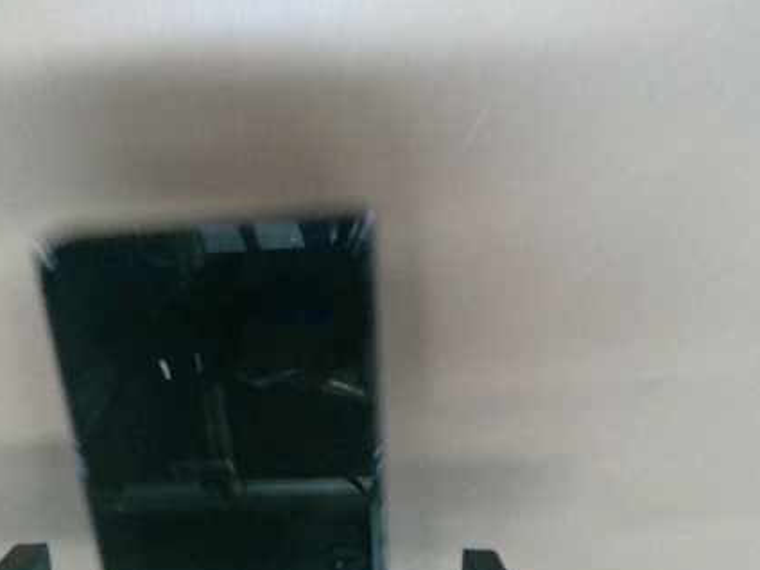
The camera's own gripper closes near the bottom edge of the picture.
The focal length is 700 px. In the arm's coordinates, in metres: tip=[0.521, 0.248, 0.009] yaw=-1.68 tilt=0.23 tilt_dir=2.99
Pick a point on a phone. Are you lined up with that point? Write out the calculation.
Phone: at (217, 474)
Spot straight below the gripper: (263, 565)
Gap right in the picture ≈ -0.008 m
Gap up in the picture ≈ 0.028 m
Picture right, in the arm's axes = (cos(yaw), sin(yaw)) = (cos(-1.68), sin(-1.68)) = (-0.109, -0.994)
Picture up, in the arm's axes = (-sin(yaw), cos(yaw)) = (0.994, -0.109)
Move = gap right × picture right + gap up × picture up = -0.008 × (-0.109, -0.994) + 0.028 × (0.994, -0.109) = (0.029, 0.005) m
Target = tip + move = (0.521, 0.248) + (0.029, 0.005) = (0.550, 0.253) m
Length of the move = √(0.029² + 0.005²) = 0.029 m
Lined up (within 0.02 m)? 0.029 ≥ 0.02, so no
